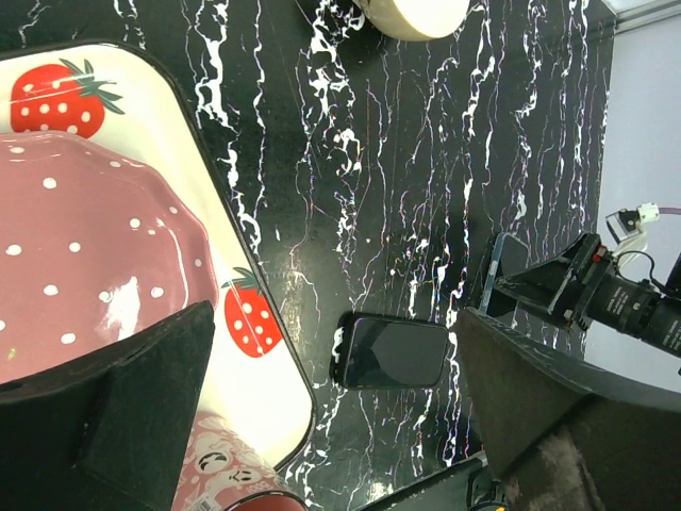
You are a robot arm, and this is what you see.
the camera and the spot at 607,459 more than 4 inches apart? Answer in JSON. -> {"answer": false}
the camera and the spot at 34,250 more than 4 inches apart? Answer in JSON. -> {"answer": true}
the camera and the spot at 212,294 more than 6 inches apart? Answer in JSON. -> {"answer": true}
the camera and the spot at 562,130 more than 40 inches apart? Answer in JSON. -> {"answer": false}
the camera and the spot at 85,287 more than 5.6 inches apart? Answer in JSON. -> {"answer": true}
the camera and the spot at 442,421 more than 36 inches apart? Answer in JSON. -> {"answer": false}
